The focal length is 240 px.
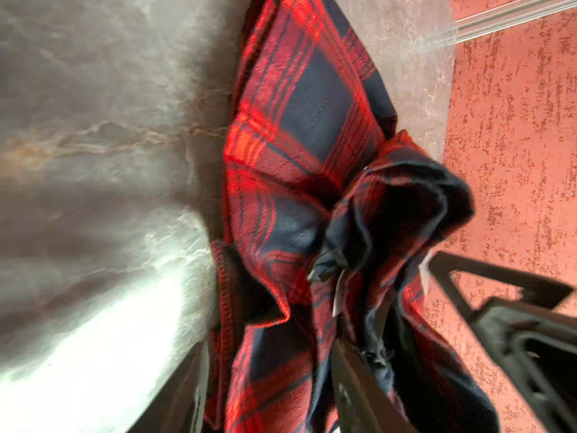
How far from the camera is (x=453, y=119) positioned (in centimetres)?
65.4

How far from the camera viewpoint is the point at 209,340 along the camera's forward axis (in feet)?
0.479

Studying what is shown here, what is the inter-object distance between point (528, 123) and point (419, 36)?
375 mm

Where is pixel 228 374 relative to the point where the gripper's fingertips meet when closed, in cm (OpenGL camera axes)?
(-2.4, -2.8, -3.3)

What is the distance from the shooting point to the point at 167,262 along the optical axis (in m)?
0.121

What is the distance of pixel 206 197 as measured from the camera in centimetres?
13.4

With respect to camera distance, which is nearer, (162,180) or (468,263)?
(162,180)

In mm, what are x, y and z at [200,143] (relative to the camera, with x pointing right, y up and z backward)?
(-48, 37, -128)

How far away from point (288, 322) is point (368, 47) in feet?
0.884

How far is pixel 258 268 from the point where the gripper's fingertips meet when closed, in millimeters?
40

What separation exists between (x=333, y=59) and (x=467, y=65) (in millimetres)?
690

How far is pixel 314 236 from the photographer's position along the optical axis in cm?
14.8

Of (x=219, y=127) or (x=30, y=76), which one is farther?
(x=219, y=127)

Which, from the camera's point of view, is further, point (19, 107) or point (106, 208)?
point (106, 208)

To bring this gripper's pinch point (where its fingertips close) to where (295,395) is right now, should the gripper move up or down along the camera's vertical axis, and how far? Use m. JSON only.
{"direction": "down", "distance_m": 0.043}

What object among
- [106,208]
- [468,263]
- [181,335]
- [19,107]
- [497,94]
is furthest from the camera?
[497,94]

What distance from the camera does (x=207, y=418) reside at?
124 millimetres

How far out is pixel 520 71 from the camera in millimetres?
574

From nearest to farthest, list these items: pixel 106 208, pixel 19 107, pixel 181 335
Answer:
pixel 19 107, pixel 106 208, pixel 181 335

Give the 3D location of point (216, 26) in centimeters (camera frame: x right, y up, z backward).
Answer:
(-3.9, 9.6, -12.8)

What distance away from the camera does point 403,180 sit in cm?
14.9

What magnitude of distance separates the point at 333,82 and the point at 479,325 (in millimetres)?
132

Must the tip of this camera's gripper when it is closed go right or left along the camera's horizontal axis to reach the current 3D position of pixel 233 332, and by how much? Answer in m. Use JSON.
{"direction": "left", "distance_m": 0.023}

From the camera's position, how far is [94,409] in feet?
0.335

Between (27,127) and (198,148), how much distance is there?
6.6cm

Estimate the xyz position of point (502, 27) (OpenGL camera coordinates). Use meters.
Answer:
(0.478, 0.396, -0.584)

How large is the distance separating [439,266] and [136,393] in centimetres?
19.9
